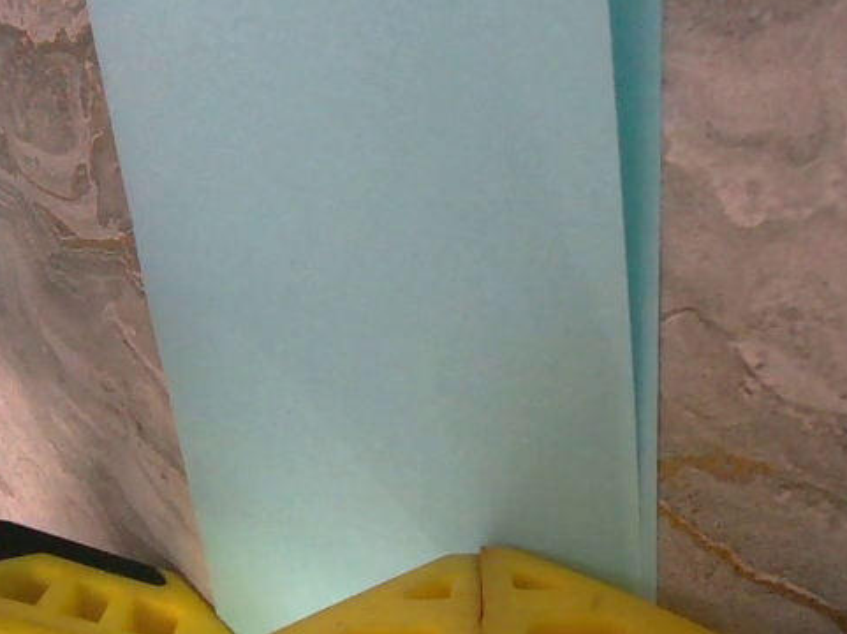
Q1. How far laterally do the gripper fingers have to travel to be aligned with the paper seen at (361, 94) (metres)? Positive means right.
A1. -0.016

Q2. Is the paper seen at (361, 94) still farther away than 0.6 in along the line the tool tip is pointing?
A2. yes

